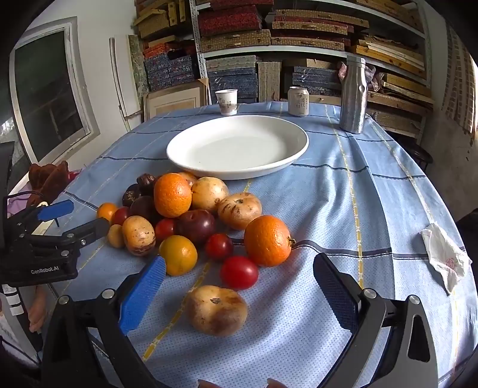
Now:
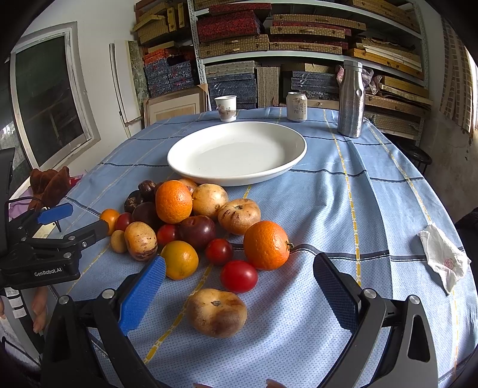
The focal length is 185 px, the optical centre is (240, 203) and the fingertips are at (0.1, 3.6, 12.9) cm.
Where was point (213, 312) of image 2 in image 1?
[213, 310]
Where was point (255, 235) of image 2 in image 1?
[256, 230]
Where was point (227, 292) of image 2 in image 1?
[227, 289]
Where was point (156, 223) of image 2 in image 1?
[155, 217]
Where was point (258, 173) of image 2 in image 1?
[259, 167]
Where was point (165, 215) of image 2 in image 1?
[164, 209]
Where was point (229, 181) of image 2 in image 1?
[230, 175]
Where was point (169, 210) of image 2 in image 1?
[167, 204]
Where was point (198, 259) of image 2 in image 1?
[197, 255]
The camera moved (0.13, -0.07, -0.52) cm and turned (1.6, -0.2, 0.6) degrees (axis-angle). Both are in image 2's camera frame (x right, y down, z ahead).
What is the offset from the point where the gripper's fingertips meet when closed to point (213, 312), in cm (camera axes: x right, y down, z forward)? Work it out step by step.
Same point in image 1: (213, 310)
Lens distortion: too large to triangulate
Depth by eye ≈ 10.9 cm
Right of the camera ≈ -1.8 cm
Down from the camera ≈ 7.4 cm
From the fingertips = (right, down, depth) − fingertips = (-1.8, 7.4, 10.9) − (0.1, 3.6, 12.9) = (-1.9, 3.8, -2.0) cm
Is that point where the fingertips would close? no
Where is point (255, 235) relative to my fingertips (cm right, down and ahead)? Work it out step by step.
Same point in image 1: (256, 230)
Lens distortion: small
Without the rotation = (256, 230) rotated by (-1.6, 0.2, -0.6) degrees = (257, 235)
Shift in x = 257 − 255 = 2 px, too small to triangulate
Depth by eye ≈ 15.6 cm
Right of the camera = (x − centre x) × depth ÷ focal length = (255 − 240) × 15.6 ÷ 185 = 1.3 cm
Down from the camera = (y − centre y) × depth ÷ focal length = (235 − 203) × 15.6 ÷ 185 = 2.7 cm
From the fingertips = (right, down, depth) − fingertips = (1.3, 2.7, 15.6) − (0.1, 3.6, 12.9) = (1.2, -0.9, 2.7) cm
Is that point where the fingertips would close? no
